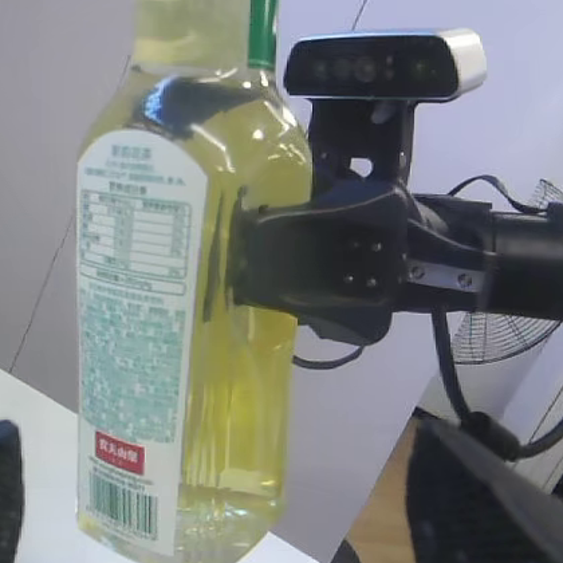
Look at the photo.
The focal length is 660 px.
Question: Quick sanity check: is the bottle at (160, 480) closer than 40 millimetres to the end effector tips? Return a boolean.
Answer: true

